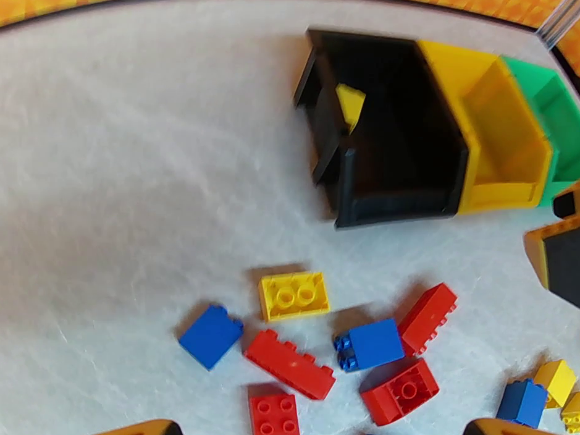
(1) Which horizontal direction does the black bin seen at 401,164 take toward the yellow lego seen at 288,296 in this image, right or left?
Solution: left
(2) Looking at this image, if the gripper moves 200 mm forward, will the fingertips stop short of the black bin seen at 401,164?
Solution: yes
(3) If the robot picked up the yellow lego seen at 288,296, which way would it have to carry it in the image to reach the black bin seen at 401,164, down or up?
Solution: up
